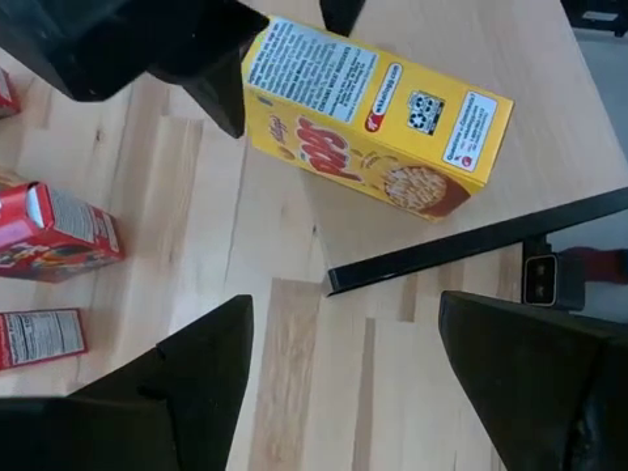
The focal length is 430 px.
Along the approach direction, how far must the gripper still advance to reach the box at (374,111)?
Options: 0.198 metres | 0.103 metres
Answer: 0.103 metres
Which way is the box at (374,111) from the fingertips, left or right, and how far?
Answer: Right 0.020 metres.
